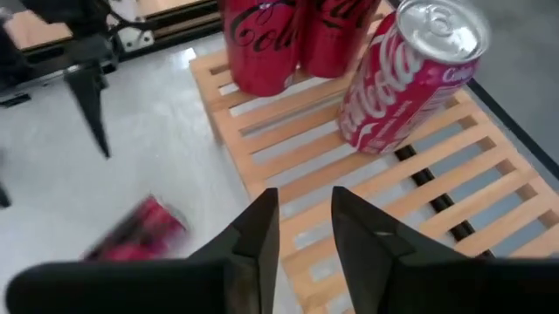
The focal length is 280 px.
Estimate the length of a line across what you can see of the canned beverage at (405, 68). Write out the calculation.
Physical span ≈ 6.3 cm
Endpoints: (373, 37), (442, 105)
Span in pixels = √((442 − 373)² + (105 − 37)²) = 97 px
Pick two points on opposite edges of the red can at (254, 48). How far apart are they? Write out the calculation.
Physical span ≈ 5.7 cm
Endpoints: (227, 48), (297, 48)
Span in pixels = 297 − 227 = 70 px
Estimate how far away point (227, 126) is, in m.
0.266
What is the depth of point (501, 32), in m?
1.700
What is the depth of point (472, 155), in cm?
27.5
